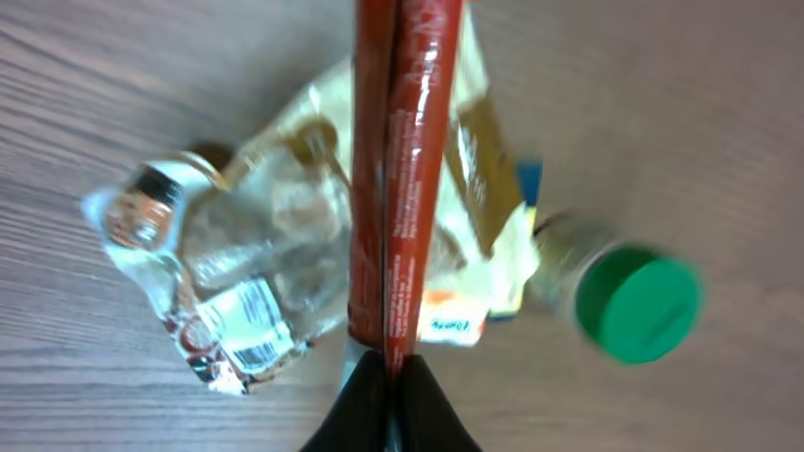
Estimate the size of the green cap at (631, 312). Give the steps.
Actual size ≈ 6.2 cm
Endpoints: (611, 354), (661, 255)
Size in the image = √((661 − 611)² + (354 − 255)²) = 111 px
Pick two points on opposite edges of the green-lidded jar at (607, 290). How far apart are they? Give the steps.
Actual size ≈ 6.0 cm
Endpoints: (585, 335), (631, 243)
Size in the image = √((631 − 585)² + (335 − 243)²) = 103 px
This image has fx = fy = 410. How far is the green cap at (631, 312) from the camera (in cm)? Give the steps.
Distance = focal length × actual size / size in the image = 410 × 6.2 / 111 = 22.9 cm
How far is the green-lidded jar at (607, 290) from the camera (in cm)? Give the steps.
Distance = focal length × actual size / size in the image = 410 × 6.0 / 103 = 23.9 cm
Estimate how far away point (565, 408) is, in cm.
35.0
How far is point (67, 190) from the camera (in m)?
0.212
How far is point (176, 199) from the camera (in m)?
0.192
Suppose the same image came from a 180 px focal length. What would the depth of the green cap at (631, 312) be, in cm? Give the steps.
Distance = focal length × actual size / size in the image = 180 × 6.2 / 111 = 10.1 cm
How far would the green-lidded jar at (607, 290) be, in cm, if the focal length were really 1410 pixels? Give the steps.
Distance = focal length × actual size / size in the image = 1410 × 6.0 / 103 = 82.1 cm
